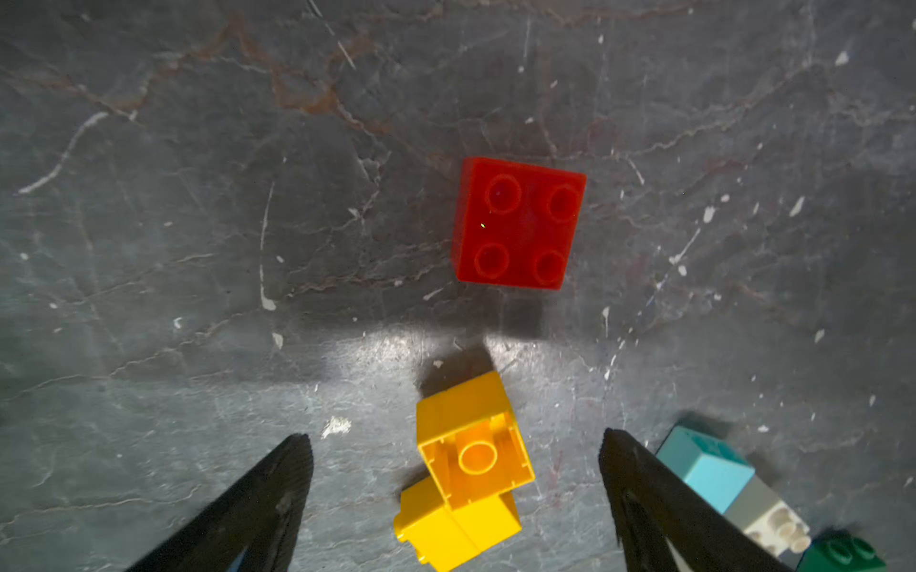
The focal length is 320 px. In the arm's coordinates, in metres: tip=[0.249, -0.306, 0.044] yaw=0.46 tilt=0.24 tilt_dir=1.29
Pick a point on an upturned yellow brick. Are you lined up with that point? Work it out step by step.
Upturned yellow brick: pixel (473, 446)
Where the gripper would land: (452, 430)
Offset right in the picture ≈ 0.008 m
Offset up in the picture ≈ -0.007 m
Picture right, in the arm's axes = (cos(yaw), sin(yaw)) = (cos(0.46), sin(0.46)) = (0.896, 0.444)
Picture up, in the arm's axes = (-sin(yaw), cos(yaw)) = (-0.444, 0.896)
Move = offset right * picture right + offset up * picture up = 0.008 * (0.896, 0.444) + (-0.007) * (-0.444, 0.896) = (0.010, -0.003) m
Goal = tip + move = (0.249, -0.306) + (0.010, -0.003) = (0.259, -0.309) m
Length of the move = sqrt(0.010^2 + (-0.003)^2) = 0.010 m
Lined up (within 0.02 m)? 0.010 < 0.02, so yes
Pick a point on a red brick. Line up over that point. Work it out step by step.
Red brick: pixel (518, 223)
Where the gripper would land: (452, 430)
Offset right in the picture ≈ 0.017 m
Offset up in the picture ≈ 0.064 m
Picture right, in the arm's axes = (cos(yaw), sin(yaw)) = (cos(0.46), sin(0.46)) = (0.896, 0.444)
Picture up, in the arm's axes = (-sin(yaw), cos(yaw)) = (-0.444, 0.896)
Move = offset right * picture right + offset up * picture up = 0.017 * (0.896, 0.444) + 0.064 * (-0.444, 0.896) = (-0.013, 0.065) m
Goal = tip + move = (0.249, -0.306) + (-0.013, 0.065) = (0.236, -0.241) m
Length of the move = sqrt((-0.013)^2 + 0.065^2) = 0.066 m
Lined up already (within 0.02 m)? 0.066 >= 0.02, so no
